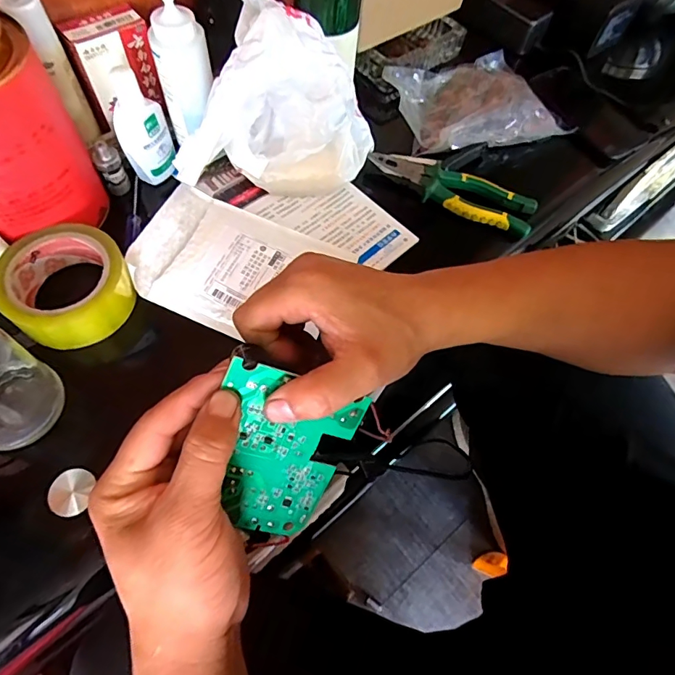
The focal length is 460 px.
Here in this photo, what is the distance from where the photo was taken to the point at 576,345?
12.45 inches

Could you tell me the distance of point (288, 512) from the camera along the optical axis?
0.28 m

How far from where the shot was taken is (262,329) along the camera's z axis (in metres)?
0.26

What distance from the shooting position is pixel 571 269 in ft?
1.01

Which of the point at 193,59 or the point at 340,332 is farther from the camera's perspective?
the point at 193,59

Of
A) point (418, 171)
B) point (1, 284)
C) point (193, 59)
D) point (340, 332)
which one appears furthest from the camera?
point (418, 171)

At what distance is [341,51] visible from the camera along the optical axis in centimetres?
45.1

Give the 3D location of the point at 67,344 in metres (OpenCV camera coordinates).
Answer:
(-0.236, 0.005, 0.408)

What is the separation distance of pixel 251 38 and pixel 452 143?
24.8 centimetres

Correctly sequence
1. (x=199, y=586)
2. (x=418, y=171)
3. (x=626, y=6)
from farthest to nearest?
(x=626, y=6)
(x=418, y=171)
(x=199, y=586)

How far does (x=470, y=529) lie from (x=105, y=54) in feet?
2.55

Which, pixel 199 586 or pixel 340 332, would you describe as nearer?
pixel 199 586

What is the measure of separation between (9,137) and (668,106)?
118.6 centimetres

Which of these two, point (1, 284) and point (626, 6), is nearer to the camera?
point (1, 284)

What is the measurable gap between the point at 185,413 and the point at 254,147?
311 millimetres

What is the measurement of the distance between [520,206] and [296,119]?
0.26m

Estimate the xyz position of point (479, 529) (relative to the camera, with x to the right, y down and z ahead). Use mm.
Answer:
(222, 298, 738)

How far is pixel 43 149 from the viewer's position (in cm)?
37.4

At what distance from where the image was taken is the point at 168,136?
0.49 metres

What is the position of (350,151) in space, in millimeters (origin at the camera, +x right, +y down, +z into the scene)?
(14, -196, 478)

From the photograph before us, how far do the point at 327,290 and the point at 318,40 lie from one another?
0.26 meters

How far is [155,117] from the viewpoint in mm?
450

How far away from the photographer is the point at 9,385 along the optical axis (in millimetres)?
397
